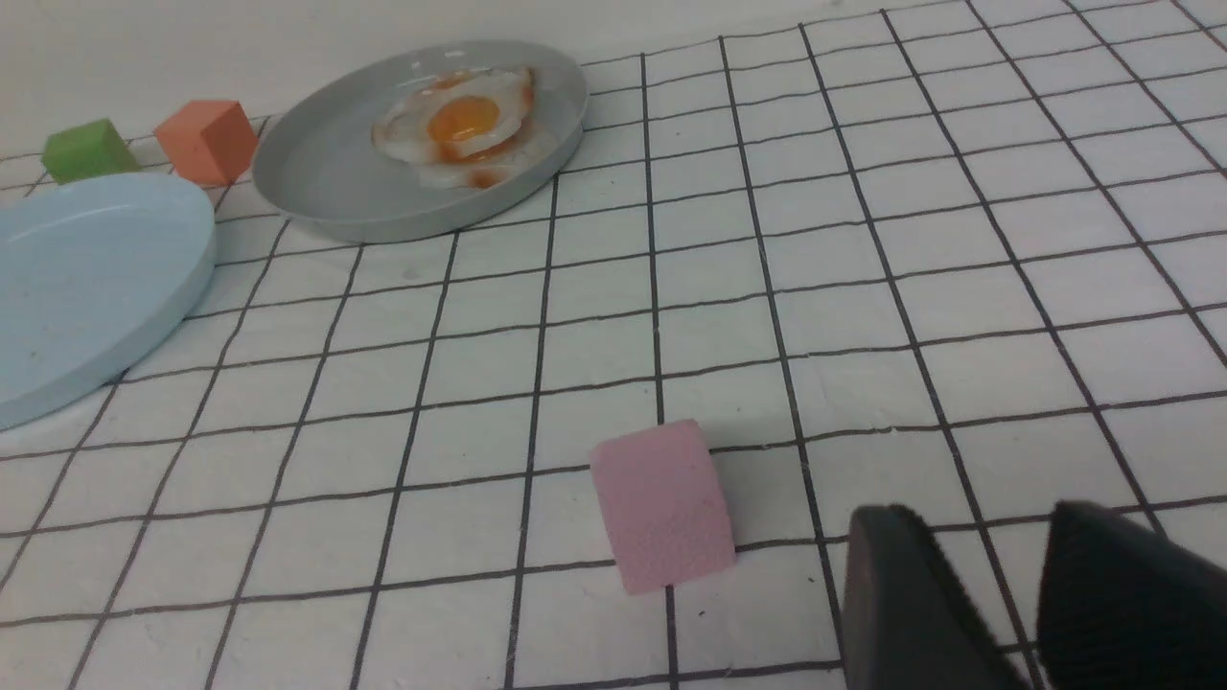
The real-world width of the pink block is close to 35 millimeters.
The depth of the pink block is 252 millimeters.
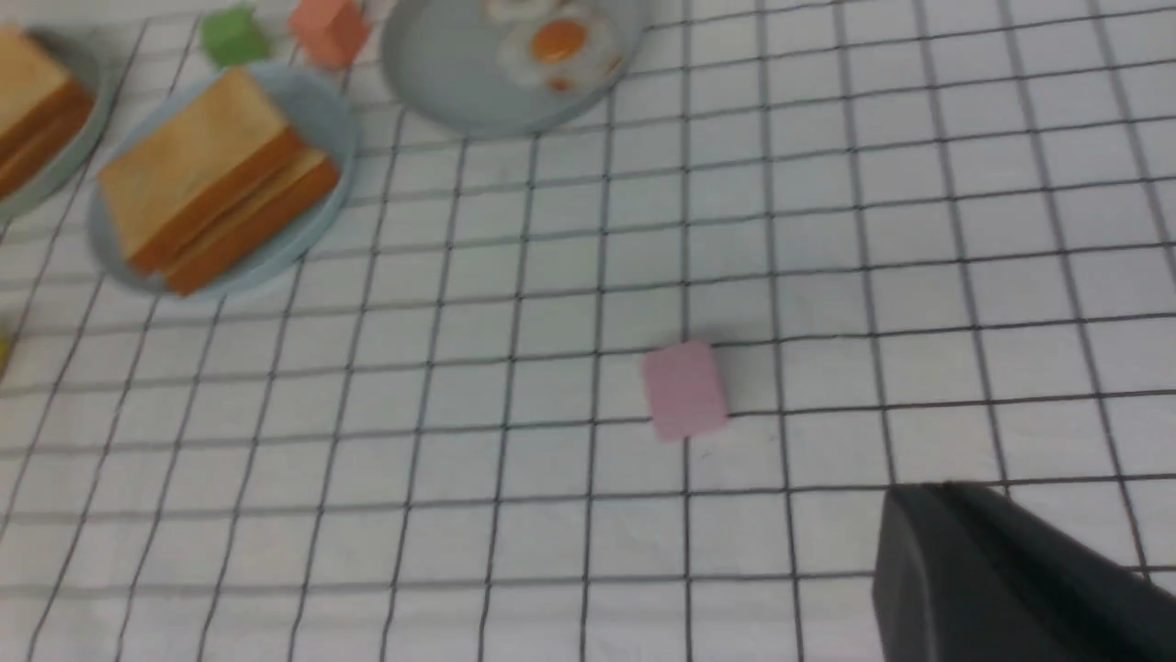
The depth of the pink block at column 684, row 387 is 392 millimeters.
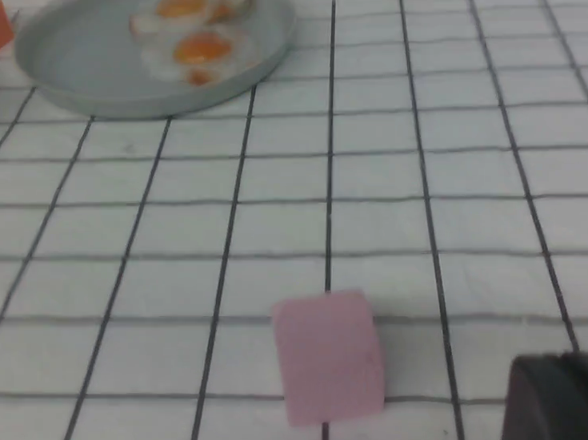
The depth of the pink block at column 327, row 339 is 250 millimeters.
